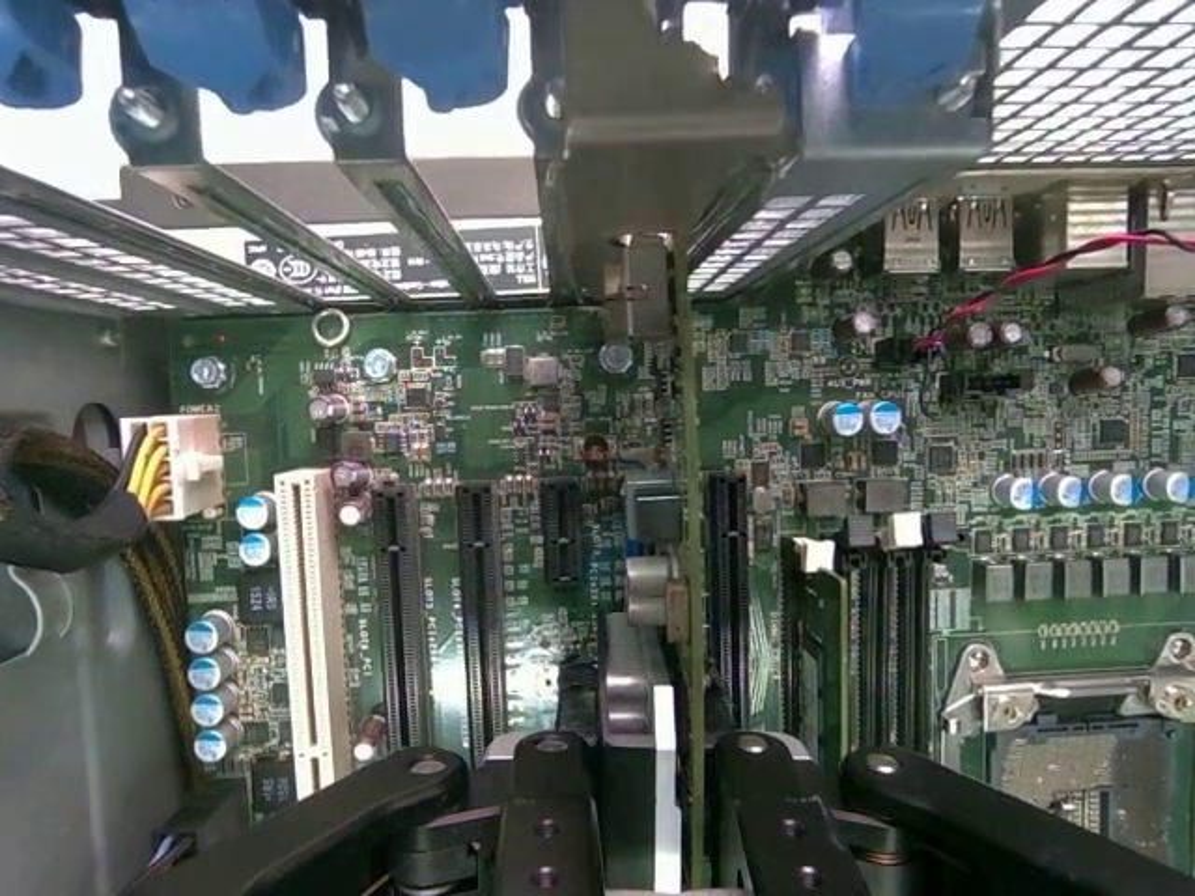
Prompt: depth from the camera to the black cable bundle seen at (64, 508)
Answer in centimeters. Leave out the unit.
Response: 13.2

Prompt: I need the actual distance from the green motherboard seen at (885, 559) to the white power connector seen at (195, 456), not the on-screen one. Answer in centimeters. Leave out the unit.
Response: 16.7

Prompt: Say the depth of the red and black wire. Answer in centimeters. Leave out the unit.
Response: 13.1

